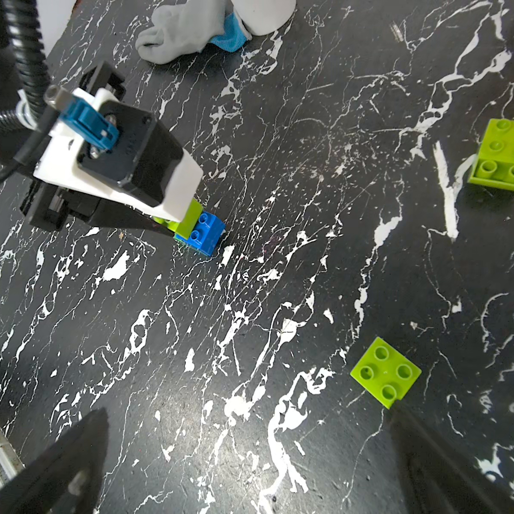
Query: To centre the square lime brick near (x=386, y=373) in the frame, would a left or right pan of the camera help?
[A] left
[B] right
Result: [B] right
Query: If rows were numbered upward starting from the bottom edge, which of the blue brick near (x=203, y=240) or the square lime brick near (x=386, y=373) would be in a lower-numbered row?
[A] the square lime brick
[B] the blue brick
Result: [A] the square lime brick
Query: Taking x as the pixel column, increasing rightward, which object would argmin over x return: the blue brick near (x=203, y=240) or the square lime brick near (x=386, y=373)?
[A] the square lime brick
[B] the blue brick
Result: [B] the blue brick
Query: If y counts upward from the bottom of the image, does min(y of the blue brick near (x=203, y=240), y of the square lime brick near (x=386, y=373)) equal the y of the blue brick near (x=203, y=240)?
[A] no
[B] yes
Result: [A] no
